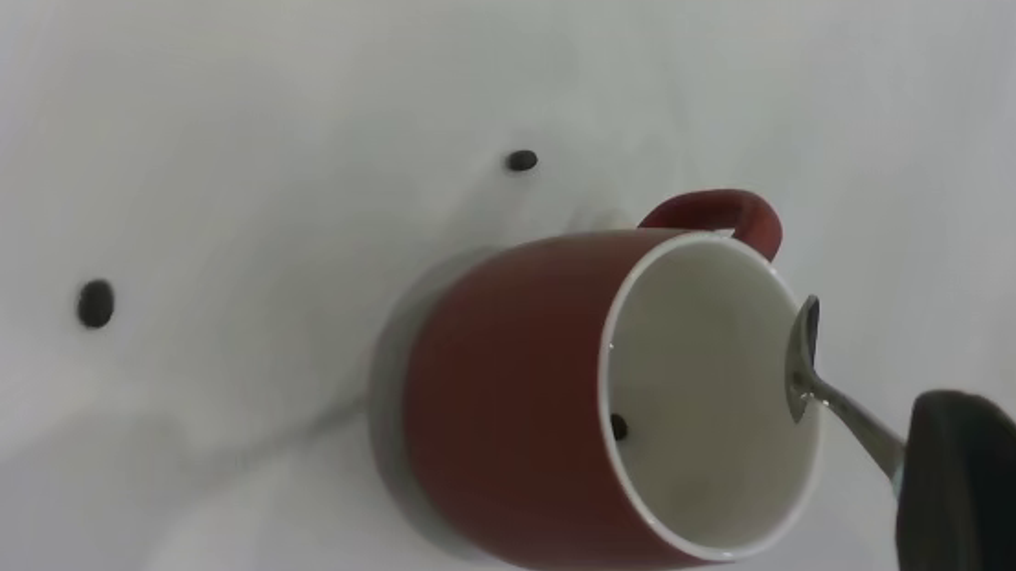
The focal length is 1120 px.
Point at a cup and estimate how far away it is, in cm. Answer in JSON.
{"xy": [598, 423], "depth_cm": 24.6}
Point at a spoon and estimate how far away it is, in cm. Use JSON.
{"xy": [798, 377], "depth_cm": 28.9}
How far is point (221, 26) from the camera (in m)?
0.296
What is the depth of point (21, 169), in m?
0.260
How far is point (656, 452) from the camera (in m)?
0.323
